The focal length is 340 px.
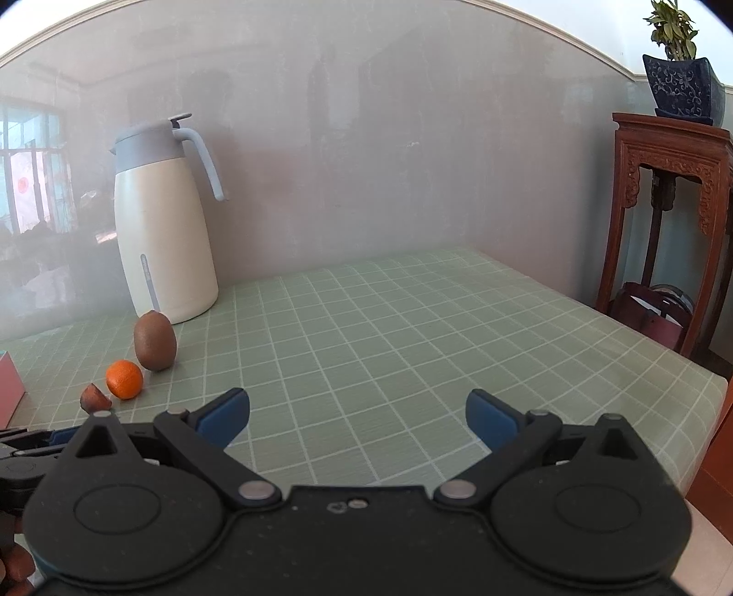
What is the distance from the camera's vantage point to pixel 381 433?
231 mm

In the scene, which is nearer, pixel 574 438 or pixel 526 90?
pixel 574 438

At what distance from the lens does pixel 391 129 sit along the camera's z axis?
1.700 feet

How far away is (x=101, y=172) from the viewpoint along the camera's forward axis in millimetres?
387

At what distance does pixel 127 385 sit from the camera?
0.256 meters

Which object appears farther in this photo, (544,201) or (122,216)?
(544,201)

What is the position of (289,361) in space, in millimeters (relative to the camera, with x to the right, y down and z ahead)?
(-66, 49, 320)

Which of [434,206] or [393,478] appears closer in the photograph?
[393,478]

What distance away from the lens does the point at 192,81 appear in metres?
0.385

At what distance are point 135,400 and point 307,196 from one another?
390mm

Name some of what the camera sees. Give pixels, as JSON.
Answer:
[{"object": "potted plant", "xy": [683, 64]}, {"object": "carved wooden stand", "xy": [708, 177]}]

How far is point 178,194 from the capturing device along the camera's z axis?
1.178 ft

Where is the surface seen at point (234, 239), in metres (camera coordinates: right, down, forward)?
(-0.195, -0.112, 0.504)

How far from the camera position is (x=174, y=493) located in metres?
0.050

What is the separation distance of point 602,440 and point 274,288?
456 mm

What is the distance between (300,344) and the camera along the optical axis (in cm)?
34.6

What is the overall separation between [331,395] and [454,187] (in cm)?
48.6

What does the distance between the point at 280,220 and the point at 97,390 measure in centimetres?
37.3
